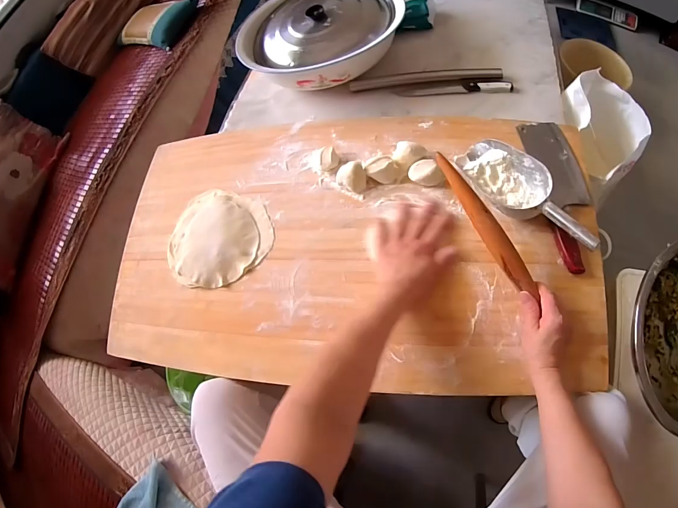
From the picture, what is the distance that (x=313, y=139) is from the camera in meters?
0.70

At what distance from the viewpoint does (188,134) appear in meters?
1.14

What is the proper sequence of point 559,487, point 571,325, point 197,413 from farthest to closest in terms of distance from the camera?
point 197,413 → point 571,325 → point 559,487

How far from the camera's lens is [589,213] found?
1.677 feet

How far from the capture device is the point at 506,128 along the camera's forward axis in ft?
1.99

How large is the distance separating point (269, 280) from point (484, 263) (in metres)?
0.35

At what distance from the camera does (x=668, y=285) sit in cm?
43.2

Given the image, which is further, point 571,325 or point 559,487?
point 571,325

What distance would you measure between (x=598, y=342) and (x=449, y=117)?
0.48m

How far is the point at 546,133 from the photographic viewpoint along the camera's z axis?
58.6 cm

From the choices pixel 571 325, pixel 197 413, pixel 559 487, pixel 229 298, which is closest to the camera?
pixel 559 487

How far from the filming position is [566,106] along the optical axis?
2.070 ft

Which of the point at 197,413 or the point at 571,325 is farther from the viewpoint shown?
the point at 197,413

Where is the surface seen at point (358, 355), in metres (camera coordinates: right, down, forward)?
(0.019, 0.111, 0.396)

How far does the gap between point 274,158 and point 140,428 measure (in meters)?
0.65

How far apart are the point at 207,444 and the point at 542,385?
502mm

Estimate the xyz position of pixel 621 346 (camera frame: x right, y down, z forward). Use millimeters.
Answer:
(460, 149, 464)

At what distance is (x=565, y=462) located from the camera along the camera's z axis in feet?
1.02

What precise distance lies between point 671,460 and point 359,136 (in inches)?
32.89

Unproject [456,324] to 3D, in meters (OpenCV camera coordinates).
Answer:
(0.170, 0.102, 0.509)

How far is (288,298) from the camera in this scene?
0.59m

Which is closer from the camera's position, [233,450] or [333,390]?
[333,390]

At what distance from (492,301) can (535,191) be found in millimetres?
203
